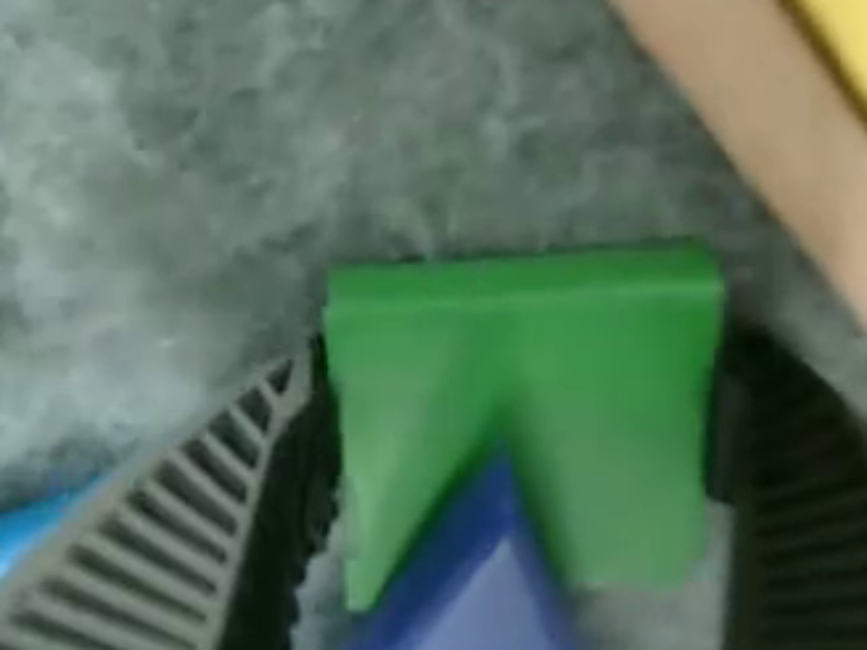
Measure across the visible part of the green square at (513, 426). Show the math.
Physical size ≈ 3.4 cm
Edge pixels: (342, 440), (706, 412)
Apparent size = √((706 - 342)² + (440 - 412)²) = 365 px
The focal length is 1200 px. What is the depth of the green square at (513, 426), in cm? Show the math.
Depth = focal length × physical size / apparent size = 1200 × 3.4 / 365 = 11.2 cm
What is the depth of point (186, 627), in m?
0.086
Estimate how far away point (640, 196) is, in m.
0.108
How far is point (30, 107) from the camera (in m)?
0.105
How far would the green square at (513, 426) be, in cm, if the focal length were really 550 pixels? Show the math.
Depth = focal length × physical size / apparent size = 550 × 3.4 / 365 = 5.1 cm
